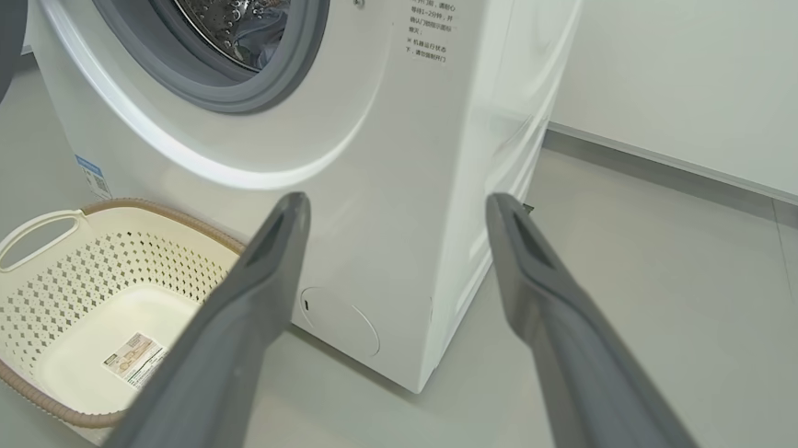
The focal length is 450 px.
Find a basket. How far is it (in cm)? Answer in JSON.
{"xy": [75, 315], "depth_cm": 59.1}
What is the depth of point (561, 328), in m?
0.079
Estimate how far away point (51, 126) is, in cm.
101.1
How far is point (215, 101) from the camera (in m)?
0.456
